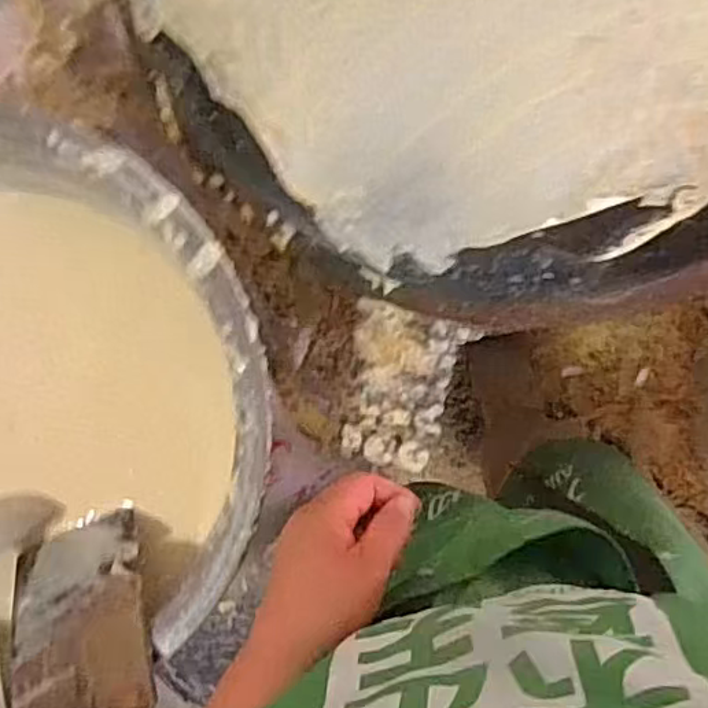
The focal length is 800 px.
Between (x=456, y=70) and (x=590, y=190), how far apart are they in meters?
0.13

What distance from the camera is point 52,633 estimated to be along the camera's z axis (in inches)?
24.85

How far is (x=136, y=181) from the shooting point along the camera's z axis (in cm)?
63.5

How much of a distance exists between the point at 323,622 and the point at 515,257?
328mm

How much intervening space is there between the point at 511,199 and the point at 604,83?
102 mm

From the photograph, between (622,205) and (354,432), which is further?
(354,432)

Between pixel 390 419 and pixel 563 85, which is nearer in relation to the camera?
pixel 563 85

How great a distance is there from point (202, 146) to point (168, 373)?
1.001ft

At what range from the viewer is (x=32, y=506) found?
2.304 feet

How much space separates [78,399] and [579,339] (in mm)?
785

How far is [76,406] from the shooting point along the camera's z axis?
2.795ft

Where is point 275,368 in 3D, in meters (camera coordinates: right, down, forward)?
(-0.076, 0.022, 0.822)

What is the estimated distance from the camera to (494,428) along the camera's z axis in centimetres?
132.0

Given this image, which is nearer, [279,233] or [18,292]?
[279,233]

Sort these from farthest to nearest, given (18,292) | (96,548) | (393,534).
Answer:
(18,292)
(96,548)
(393,534)

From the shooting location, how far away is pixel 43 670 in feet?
1.99

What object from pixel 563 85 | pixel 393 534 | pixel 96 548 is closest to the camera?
pixel 393 534

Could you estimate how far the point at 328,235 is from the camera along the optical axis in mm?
634

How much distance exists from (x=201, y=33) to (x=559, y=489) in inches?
18.54

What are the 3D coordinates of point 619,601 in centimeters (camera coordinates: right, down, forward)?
(12.4, 11.6, 34.8)

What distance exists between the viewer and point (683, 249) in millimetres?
614

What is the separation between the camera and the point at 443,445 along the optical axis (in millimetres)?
1350

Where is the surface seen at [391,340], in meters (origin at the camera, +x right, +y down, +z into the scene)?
(0.035, -0.005, 0.707)
